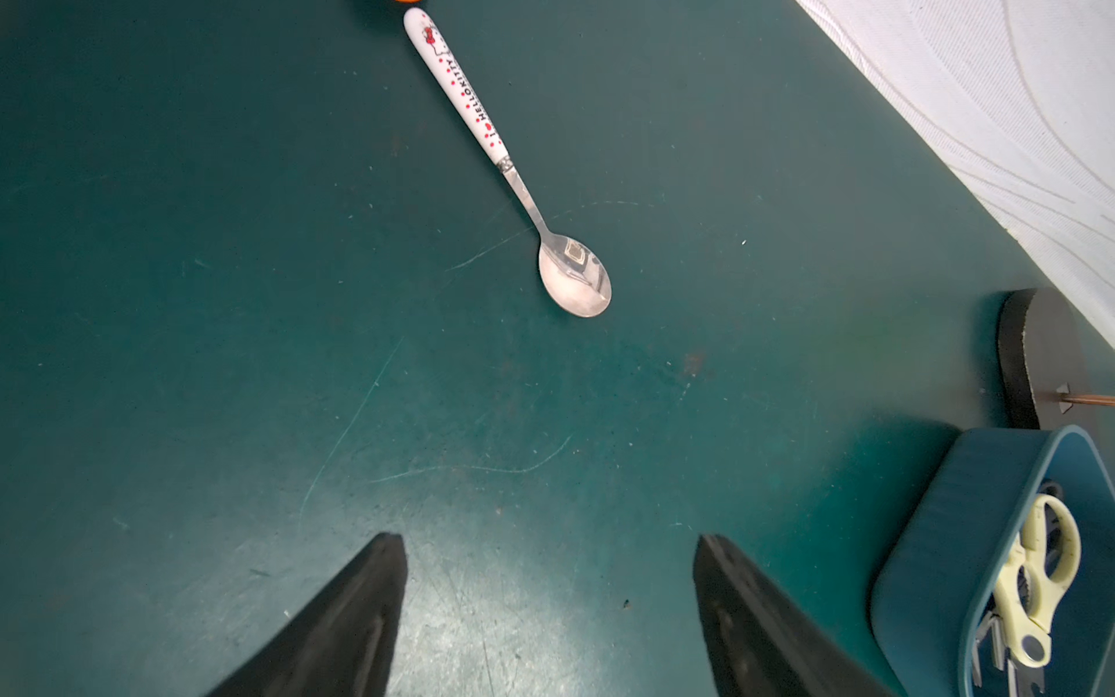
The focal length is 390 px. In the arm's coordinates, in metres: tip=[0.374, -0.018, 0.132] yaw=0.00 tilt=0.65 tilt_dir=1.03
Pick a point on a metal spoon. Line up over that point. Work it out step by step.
Metal spoon: at (574, 283)
Spot straight below the gripper: (470, 458)
Error right in the image ≈ 0.054 m
Error up in the image ≈ 0.088 m
Image right, in the arm's axes = (cos(yaw), sin(yaw)) = (cos(0.00), sin(0.00)) = (1.000, 0.000)
Image up, in the arm's axes = (-sin(yaw), cos(yaw)) = (0.000, 1.000)
Move = error right * image right + error up * image up = 0.054 * (1.000, 0.000) + 0.088 * (0.000, 1.000) = (0.054, 0.088) m
Target = tip + move = (0.374, -0.018) + (0.054, 0.088) = (0.428, 0.070) m
Length of the move = sqrt(0.054^2 + 0.088^2) = 0.103 m
Lined up to begin with (within 0.02 m)? 0.103 >= 0.02, so no
